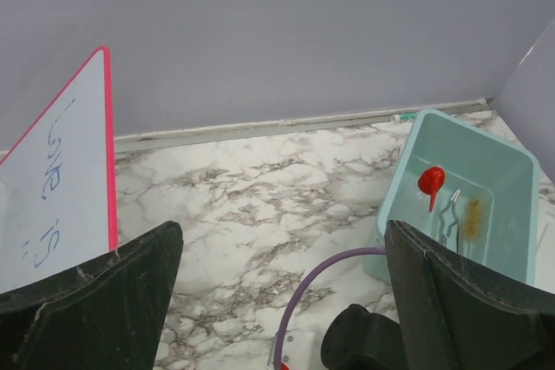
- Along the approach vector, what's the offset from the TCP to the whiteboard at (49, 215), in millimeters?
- The whiteboard at (49, 215) is 151 millimeters ahead.
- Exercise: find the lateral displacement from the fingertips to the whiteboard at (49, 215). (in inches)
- Estimate: 10.4 inches left.
